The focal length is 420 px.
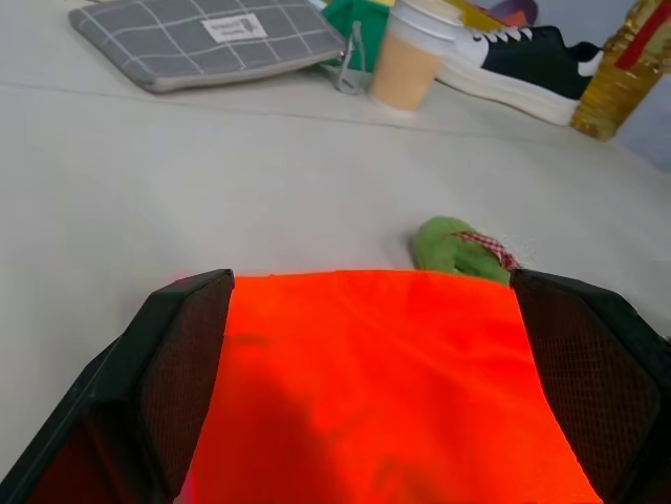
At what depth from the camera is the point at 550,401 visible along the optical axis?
85mm

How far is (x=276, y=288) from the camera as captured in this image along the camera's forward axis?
0.181m

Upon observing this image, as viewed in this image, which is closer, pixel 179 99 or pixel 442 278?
pixel 442 278

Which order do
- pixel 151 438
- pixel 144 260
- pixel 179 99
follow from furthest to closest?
1. pixel 179 99
2. pixel 144 260
3. pixel 151 438

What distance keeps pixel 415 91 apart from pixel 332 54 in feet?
0.303

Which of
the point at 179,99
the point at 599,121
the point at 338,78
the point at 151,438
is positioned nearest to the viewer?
the point at 151,438

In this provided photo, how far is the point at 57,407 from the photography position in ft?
0.190

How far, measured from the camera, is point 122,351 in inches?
2.51

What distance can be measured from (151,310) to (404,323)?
135 millimetres

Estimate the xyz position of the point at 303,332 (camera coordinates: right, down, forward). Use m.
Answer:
(-0.013, 0.032, 0.169)

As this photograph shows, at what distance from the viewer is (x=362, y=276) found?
0.663 ft

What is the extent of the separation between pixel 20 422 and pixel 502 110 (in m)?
0.630

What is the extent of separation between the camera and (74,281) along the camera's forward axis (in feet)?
0.511

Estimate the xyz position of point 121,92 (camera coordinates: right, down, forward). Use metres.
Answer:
(-0.142, -0.107, 0.272)

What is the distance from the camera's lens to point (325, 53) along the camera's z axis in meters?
0.390

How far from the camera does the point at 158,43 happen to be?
1.032ft

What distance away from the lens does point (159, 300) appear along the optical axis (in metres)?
0.075

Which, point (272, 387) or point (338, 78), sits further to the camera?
point (338, 78)

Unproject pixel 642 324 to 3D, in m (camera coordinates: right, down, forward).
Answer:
(0.051, 0.012, 0.068)

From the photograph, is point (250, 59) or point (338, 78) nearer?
point (250, 59)

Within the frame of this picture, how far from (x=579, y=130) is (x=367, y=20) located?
43.0cm

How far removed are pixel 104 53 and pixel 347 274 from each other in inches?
10.25

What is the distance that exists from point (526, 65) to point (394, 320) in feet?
1.775
